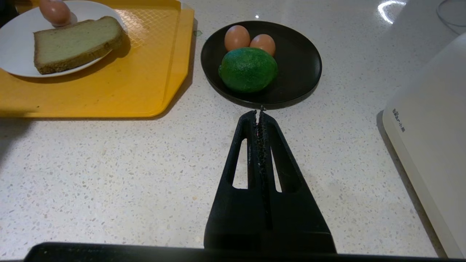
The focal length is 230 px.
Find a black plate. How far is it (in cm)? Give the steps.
Location: (298, 60)
Endpoints: (201, 63), (321, 63)
Size in the image = 321 - 201 = 120 px
Actual size ≈ 19.8 cm
Depth = focal length × actual size / size in the image = 230 × 19.8 / 120 = 38.0 cm
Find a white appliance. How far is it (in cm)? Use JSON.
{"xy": [424, 112], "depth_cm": 26.6}
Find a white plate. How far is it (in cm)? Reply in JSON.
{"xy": [30, 23], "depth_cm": 41.0}
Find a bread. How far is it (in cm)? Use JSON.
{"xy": [71, 44], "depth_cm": 36.7}
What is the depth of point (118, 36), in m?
0.376
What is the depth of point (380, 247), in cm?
26.4
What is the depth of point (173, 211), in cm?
27.3
